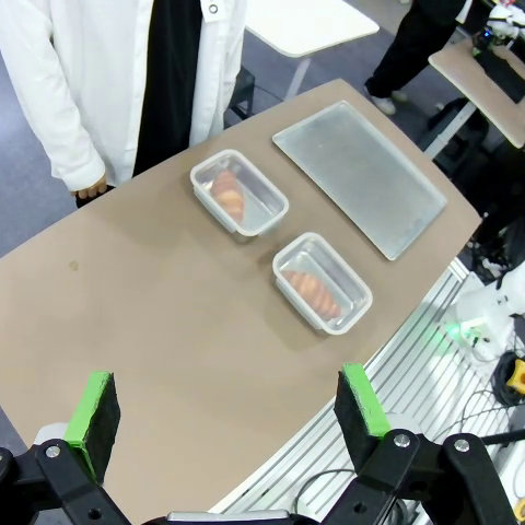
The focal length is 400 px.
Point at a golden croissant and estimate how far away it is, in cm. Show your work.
Pixel: (311, 289)
Opposite edges: (295, 271), (336, 316)
Apparent span = √((336 - 295)² + (316 - 271)²) = 61 px
True span ≈ 12.0 cm
Depth = focal length · true span / apparent span = 400 · 12.0 / 61 = 78.7 cm
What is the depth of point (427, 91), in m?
2.67
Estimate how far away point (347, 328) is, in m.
0.70
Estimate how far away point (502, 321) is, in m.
0.86
